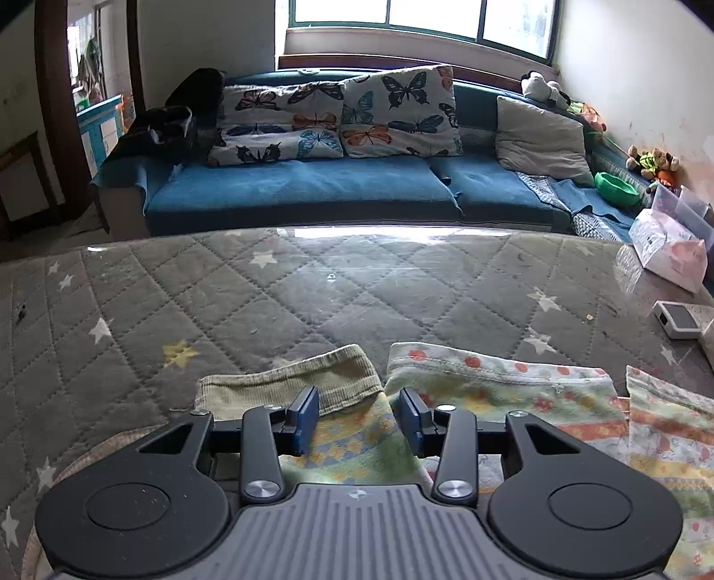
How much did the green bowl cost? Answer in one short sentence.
The photo can't tell us what the bowl cost.
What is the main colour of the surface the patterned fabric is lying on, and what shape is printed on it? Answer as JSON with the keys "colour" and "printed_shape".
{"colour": "grey", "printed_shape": "star"}
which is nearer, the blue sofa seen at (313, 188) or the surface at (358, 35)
The blue sofa seen at (313, 188), by the look of it.
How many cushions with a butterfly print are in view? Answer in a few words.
Two cushions
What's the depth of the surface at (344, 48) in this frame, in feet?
The surface at (344, 48) sits about 5.5 feet away.
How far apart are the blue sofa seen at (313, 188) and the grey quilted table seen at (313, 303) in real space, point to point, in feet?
They're about 3.1 feet apart.
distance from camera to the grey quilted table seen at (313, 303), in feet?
It's roughly 0.8 feet from the lens.
